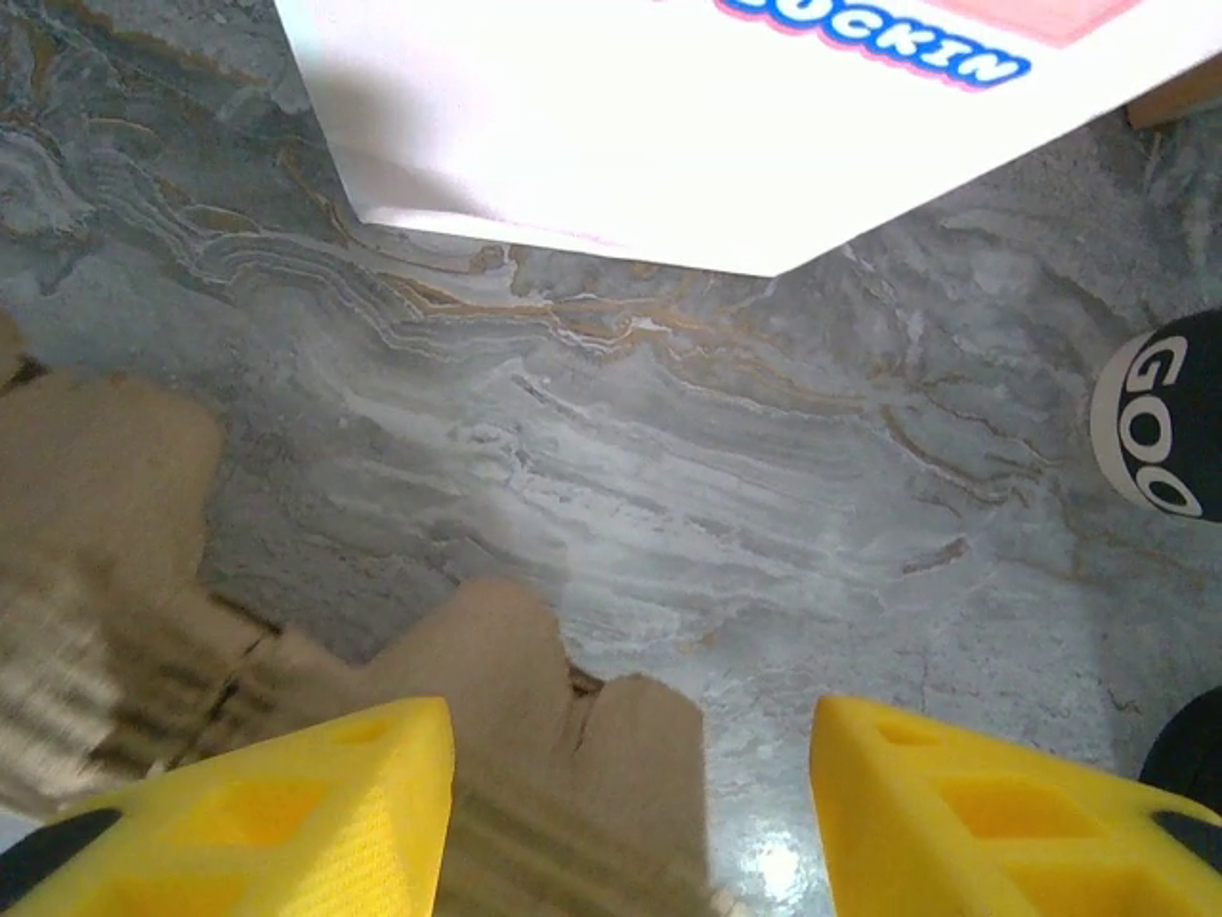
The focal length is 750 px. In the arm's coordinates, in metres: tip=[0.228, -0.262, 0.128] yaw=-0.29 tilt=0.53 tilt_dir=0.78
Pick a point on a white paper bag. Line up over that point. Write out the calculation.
White paper bag: at (728, 134)
Spot straight below the gripper: (518, 598)
Error right in the picture ~ 0.026 m
Error up in the picture ~ 0.091 m
Picture right, in the arm's axes = (cos(yaw), sin(yaw)) = (cos(-0.29), sin(-0.29)) = (0.958, -0.286)
Picture up, in the arm's axes = (-sin(yaw), cos(yaw)) = (0.286, 0.958)
Move = error right * picture right + error up * picture up = 0.026 * (0.958, -0.286) + 0.091 * (0.286, 0.958) = (0.051, 0.080) m
New position = tip + move = (0.228, -0.262) + (0.051, 0.080) = (0.279, -0.182) m
Distance to move = sqrt(0.051**2 + 0.080**2) = 0.095 m
Already lined up (within 0.02 m)? 0.095 >= 0.02, so no
